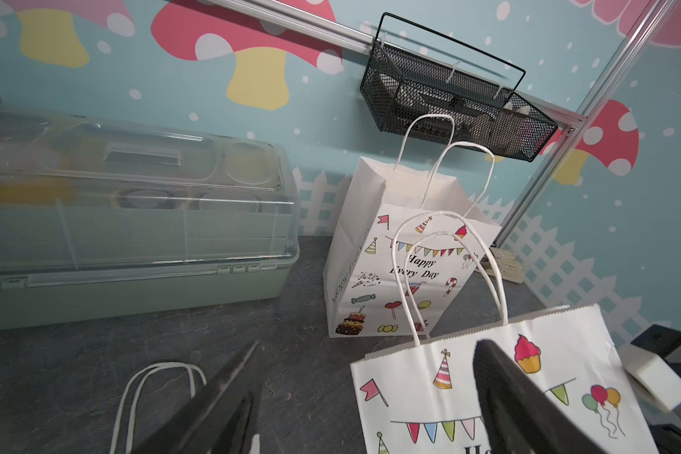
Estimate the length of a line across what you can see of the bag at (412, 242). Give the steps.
Physical span ≈ 24.4 cm
Edges: (338, 221), (476, 261)
Span in the image = √((476 − 338)² + (261 − 221)²) = 144 px
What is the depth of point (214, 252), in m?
0.38
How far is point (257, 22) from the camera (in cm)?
42.8
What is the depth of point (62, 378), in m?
0.32
